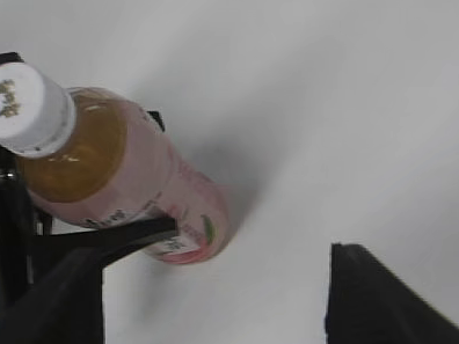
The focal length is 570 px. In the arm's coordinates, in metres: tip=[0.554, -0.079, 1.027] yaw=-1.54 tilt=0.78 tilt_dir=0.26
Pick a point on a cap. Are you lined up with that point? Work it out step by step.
Cap: at (22, 109)
Spot straight below the gripper: (296, 336)
Error right in the image ≈ -0.076 m
Error up in the image ≈ 0.068 m
Image right, in the arm's axes = (cos(yaw), sin(yaw)) = (cos(-1.54), sin(-1.54)) = (0.031, -1.000)
Image up, in the arm's axes = (-sin(yaw), cos(yaw)) = (1.000, 0.031)
Move = error right · image right + error up · image up = -0.076 · (0.031, -1.000) + 0.068 · (1.000, 0.031) = (0.066, 0.078) m
New position = tip + move = (0.554, -0.079) + (0.066, 0.078) = (0.620, -0.001) m
Length of the move = √(0.066² + 0.078²) = 0.102 m
Lined up (within 0.02 m)? 0.102 ≥ 0.02, so no
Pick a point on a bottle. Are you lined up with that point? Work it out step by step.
Bottle: at (99, 166)
Spot straight below the gripper: (296, 336)
Error right in the image ≈ -0.063 m
Error up in the image ≈ 0.060 m
Image right, in the arm's axes = (cos(yaw), sin(yaw)) = (cos(-1.54), sin(-1.54)) = (0.031, -1.000)
Image up, in the arm's axes = (-sin(yaw), cos(yaw)) = (1.000, 0.031)
Move = error right · image right + error up · image up = -0.063 · (0.031, -1.000) + 0.060 · (1.000, 0.031) = (0.058, 0.065) m
New position = tip + move = (0.554, -0.079) + (0.058, 0.065) = (0.612, -0.014) m
Length of the move = √(0.058² + 0.065²) = 0.087 m
Lined up (within 0.02 m)? 0.087 ≥ 0.02, so no
